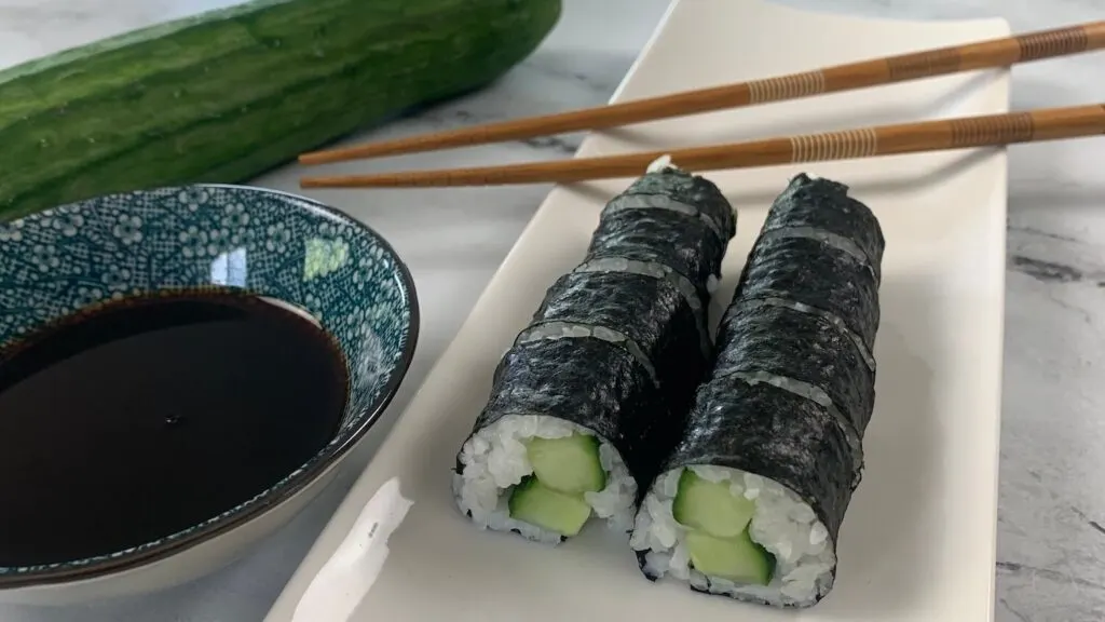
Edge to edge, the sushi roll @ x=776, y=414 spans 0.028 meters.
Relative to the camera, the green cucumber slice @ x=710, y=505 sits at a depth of 0.241 meters.
